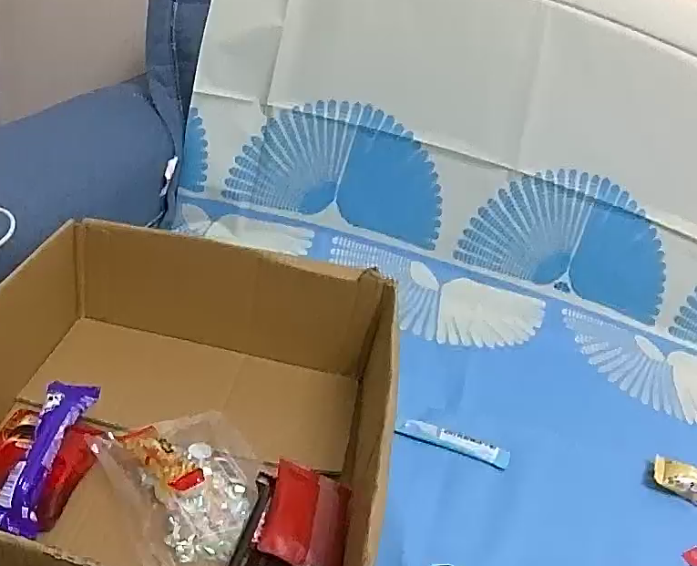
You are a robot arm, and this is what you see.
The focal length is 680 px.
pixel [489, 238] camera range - 85 centimetres.
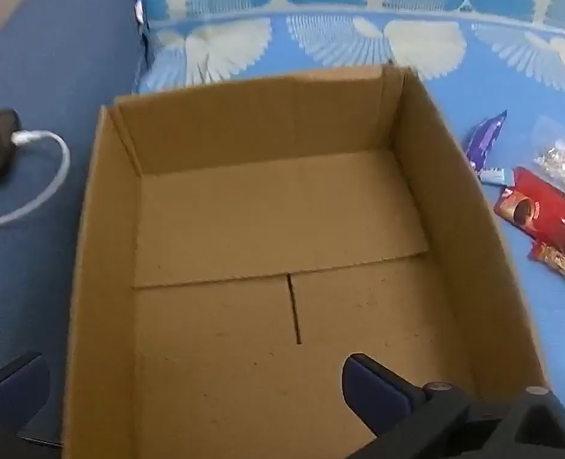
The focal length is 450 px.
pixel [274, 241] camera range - 41 centimetres.
